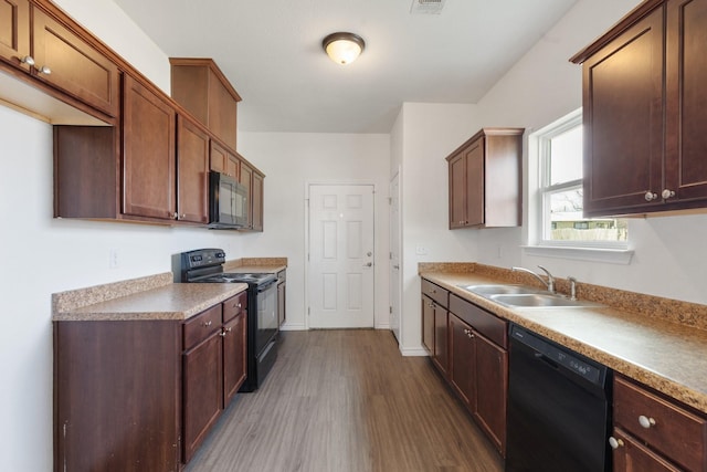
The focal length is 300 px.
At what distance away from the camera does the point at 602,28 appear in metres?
1.73

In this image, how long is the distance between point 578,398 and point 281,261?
360 centimetres

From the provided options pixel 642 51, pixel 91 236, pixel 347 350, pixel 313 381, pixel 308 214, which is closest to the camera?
pixel 642 51

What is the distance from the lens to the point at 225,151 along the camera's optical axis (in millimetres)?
2838

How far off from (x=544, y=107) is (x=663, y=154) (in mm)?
1328

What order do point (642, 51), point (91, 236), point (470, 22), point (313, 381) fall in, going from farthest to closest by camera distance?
point (313, 381) → point (470, 22) → point (91, 236) → point (642, 51)

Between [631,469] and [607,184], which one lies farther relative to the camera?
[607,184]

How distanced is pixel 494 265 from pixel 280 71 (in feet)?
8.88

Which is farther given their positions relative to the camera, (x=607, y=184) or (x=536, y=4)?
(x=536, y=4)

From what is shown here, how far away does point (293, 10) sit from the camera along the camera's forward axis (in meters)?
1.97

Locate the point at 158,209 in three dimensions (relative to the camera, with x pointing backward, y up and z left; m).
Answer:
(-1.88, 0.16, 1.21)

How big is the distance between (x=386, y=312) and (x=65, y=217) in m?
3.55

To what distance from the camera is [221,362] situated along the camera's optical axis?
205 cm

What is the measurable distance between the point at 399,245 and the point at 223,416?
7.66ft

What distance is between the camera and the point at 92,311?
1.55m

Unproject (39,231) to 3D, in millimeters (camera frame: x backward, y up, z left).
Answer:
(-1466, 21, 1523)

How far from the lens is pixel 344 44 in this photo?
222 cm

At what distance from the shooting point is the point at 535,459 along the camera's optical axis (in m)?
1.36

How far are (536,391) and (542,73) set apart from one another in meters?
2.19

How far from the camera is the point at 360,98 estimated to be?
3.22 meters

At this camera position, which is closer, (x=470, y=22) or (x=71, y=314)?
(x=71, y=314)

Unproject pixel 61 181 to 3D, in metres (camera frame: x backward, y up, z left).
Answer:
(-1.55, 0.28, 1.50)

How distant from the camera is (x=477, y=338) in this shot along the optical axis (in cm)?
195
